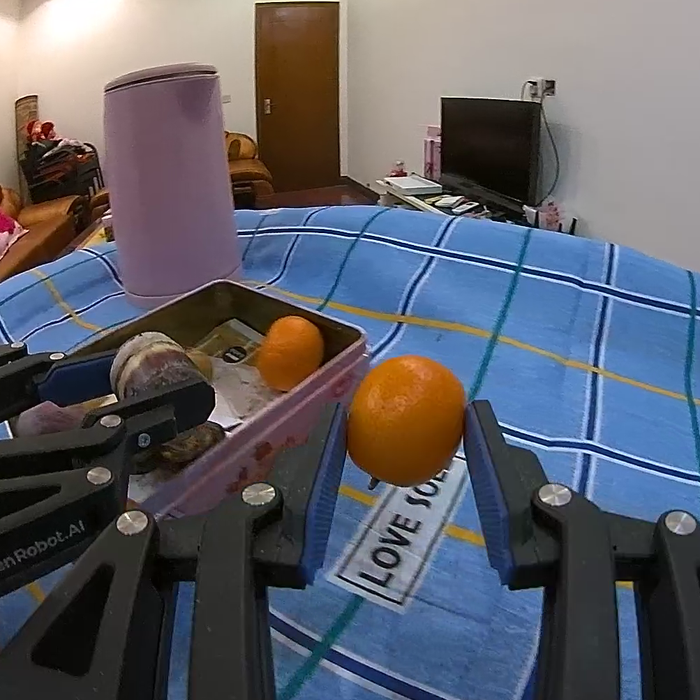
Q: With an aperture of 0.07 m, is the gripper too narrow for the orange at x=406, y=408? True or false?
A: False.
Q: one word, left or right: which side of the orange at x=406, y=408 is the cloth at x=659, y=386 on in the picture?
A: right
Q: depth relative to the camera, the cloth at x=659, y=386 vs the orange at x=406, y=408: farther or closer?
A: farther
